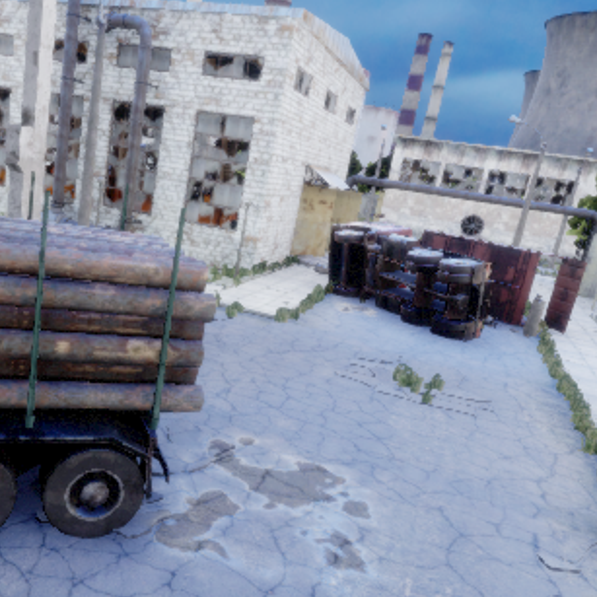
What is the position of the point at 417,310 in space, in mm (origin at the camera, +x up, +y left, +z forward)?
(-510, -4222, 24416)

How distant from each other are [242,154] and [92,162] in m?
51.4

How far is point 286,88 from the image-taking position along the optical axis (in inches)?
1113

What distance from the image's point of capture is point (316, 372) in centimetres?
1619

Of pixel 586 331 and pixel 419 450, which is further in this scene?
pixel 586 331

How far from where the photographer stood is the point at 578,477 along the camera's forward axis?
12.9m

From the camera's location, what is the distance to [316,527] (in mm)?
8858

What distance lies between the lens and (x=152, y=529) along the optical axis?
7.87m

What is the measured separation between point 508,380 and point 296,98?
17164 mm

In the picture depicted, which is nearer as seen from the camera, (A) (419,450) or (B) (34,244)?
(B) (34,244)

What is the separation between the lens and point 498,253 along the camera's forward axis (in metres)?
28.6

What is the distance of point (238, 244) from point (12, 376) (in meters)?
23.1

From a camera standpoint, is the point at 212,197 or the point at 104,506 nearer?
the point at 104,506

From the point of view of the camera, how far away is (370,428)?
43.0ft

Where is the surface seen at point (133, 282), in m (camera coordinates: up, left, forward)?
(0.17, 1.83, 6.62)

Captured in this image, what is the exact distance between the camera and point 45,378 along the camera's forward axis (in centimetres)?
681

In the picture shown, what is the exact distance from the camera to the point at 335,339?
65.8ft

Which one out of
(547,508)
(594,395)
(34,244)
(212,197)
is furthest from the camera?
(212,197)

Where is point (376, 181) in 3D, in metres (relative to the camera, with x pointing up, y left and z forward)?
(8.57, -5.34, 48.72)

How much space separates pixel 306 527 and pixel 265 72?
23286 millimetres

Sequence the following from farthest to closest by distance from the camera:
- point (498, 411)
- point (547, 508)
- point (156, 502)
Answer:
point (498, 411), point (547, 508), point (156, 502)

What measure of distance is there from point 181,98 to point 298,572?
25.4m

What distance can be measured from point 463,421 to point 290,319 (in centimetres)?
815
